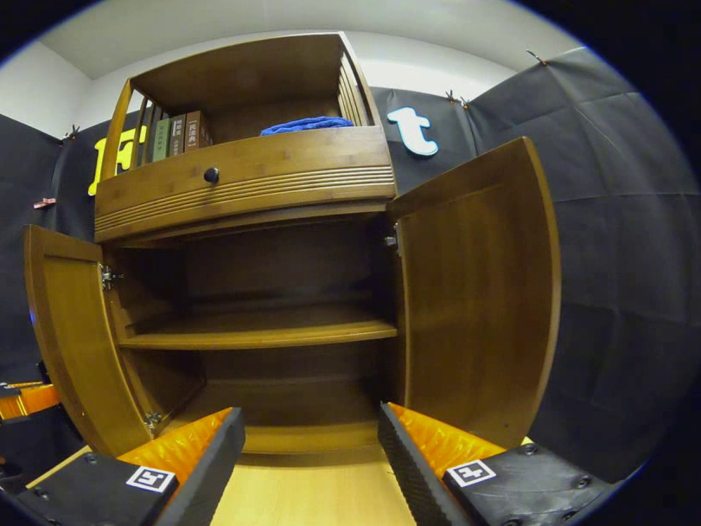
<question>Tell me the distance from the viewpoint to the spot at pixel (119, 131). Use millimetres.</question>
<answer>375 mm.</answer>
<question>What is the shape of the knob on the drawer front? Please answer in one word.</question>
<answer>Round</answer>
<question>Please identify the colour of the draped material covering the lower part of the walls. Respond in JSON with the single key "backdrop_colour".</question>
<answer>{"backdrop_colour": "black"}</answer>
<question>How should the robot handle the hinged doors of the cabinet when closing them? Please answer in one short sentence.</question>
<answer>It should push each door gently inward along the arc of its hinges, keeping the gripper clear of the gap.</answer>
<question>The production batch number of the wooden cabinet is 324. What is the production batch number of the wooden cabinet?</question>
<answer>The production batch number of the wooden cabinet is 324.</answer>
